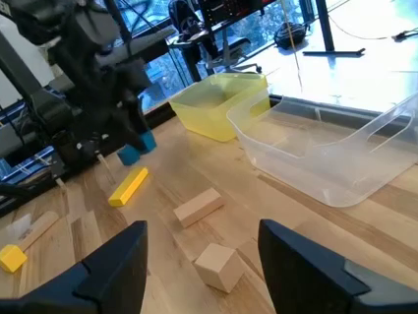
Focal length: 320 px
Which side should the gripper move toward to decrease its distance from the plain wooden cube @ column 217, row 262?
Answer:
Right
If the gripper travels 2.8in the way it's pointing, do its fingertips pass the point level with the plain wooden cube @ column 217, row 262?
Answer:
No
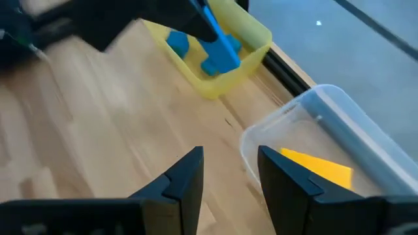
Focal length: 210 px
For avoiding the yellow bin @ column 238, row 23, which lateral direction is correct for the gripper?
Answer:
Left
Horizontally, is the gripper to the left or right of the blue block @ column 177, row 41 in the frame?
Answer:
Right
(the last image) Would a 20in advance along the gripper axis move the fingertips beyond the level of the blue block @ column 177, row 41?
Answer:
Yes
